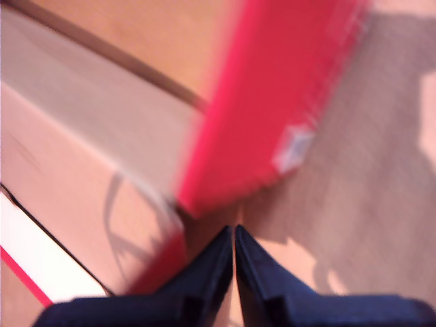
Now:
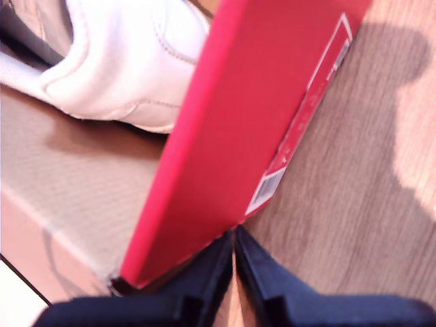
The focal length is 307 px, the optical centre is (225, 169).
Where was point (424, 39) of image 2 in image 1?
out of view
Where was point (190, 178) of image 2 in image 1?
moved
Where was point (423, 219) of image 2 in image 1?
out of view
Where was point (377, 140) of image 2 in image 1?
[397, 106]
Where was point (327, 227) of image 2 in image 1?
[343, 190]
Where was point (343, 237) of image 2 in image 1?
[357, 200]
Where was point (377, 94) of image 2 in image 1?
[400, 60]
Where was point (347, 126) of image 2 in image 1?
[369, 92]
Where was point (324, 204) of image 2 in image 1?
[341, 168]
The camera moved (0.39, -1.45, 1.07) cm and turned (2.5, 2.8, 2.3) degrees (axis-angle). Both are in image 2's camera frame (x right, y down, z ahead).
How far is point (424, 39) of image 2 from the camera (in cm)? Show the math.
Same point in image 1: out of view, so can't triangulate
Estimated depth ≈ 14.2 cm
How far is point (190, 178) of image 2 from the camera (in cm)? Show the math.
Same point in image 1: it moved, so can't triangulate
Estimated depth ≈ 8.0 cm
